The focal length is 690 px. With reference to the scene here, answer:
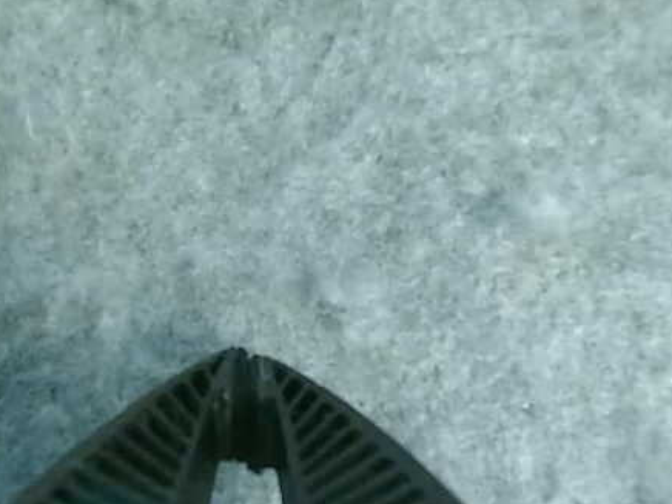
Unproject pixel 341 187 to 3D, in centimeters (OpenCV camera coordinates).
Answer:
(0.1, -1.3, 14.2)

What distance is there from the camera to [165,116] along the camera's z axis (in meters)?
0.143

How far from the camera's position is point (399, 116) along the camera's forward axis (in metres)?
0.144

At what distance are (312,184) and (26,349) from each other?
6.6 cm

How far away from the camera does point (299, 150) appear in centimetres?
14.2

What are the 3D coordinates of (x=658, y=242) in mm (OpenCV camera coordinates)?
(63, -2, 142)

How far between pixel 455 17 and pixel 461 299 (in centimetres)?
5.9

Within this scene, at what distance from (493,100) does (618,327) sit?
5.1 cm

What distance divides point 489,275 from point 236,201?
5.3cm

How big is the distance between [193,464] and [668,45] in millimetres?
125

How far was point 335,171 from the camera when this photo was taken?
0.142m

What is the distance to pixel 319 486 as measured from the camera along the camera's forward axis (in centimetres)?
9.4

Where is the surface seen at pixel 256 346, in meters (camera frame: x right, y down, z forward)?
(-0.016, 0.019, 0.137)

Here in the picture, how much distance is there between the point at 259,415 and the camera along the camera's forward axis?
0.115 metres

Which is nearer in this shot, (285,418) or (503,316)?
(285,418)

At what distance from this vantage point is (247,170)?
0.464 ft

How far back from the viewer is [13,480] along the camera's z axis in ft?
0.432

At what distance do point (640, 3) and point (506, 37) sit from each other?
0.029 m

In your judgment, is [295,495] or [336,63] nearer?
[295,495]

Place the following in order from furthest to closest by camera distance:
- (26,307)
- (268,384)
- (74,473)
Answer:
(26,307), (268,384), (74,473)

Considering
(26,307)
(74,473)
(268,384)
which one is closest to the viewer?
(74,473)

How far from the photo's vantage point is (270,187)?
141 millimetres

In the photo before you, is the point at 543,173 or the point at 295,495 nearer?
the point at 295,495
